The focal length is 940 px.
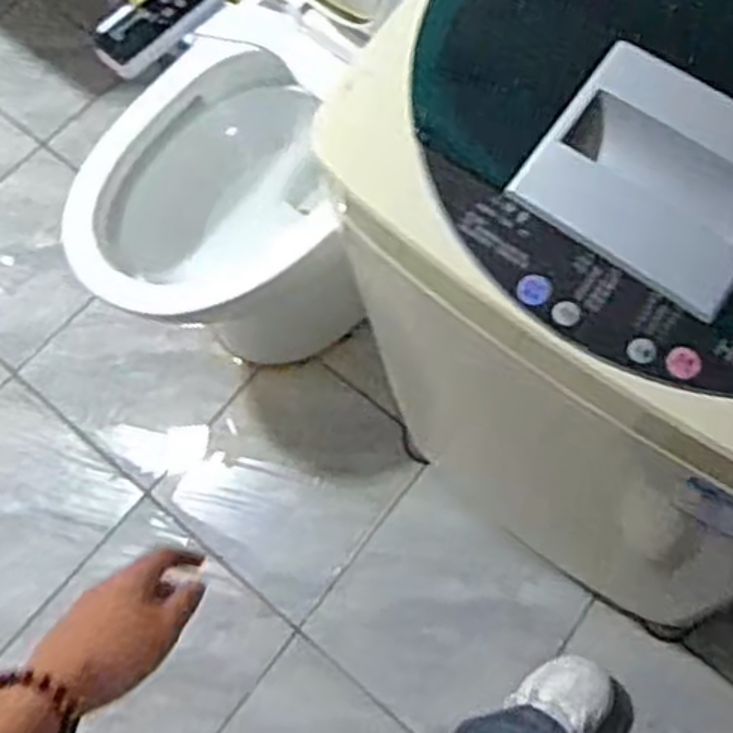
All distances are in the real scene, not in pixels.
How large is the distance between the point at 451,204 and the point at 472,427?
0.752 m

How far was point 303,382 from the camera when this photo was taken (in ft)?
4.975

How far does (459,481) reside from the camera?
1361mm

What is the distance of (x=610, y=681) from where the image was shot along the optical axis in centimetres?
125.0

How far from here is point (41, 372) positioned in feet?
5.071

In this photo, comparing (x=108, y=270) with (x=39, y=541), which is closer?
(x=108, y=270)

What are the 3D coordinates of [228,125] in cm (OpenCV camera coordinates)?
(-18.7, -33.3, 128.8)

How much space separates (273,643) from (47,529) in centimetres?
37.1

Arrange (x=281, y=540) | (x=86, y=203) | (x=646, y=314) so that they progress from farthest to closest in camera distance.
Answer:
(x=281, y=540)
(x=86, y=203)
(x=646, y=314)

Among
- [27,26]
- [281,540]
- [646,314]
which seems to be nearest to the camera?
[646,314]

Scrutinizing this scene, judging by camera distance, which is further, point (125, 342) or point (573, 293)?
point (125, 342)

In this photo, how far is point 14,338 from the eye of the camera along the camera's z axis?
1.566m

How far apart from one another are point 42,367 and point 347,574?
0.566 m

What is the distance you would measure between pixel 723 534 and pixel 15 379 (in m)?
1.049

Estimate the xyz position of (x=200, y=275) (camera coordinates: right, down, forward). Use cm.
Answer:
(-21.4, -12.8, 128.5)

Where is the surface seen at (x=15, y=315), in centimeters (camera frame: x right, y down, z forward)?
(-53.7, -9.4, 157.6)

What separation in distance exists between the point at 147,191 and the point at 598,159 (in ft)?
2.567

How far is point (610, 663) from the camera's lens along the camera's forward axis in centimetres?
128.3

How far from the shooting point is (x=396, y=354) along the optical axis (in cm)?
133.5

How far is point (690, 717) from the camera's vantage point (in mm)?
1261

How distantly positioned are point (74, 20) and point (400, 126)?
1.356 metres

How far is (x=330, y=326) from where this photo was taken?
1499 millimetres

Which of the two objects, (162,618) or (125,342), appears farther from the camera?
(125,342)
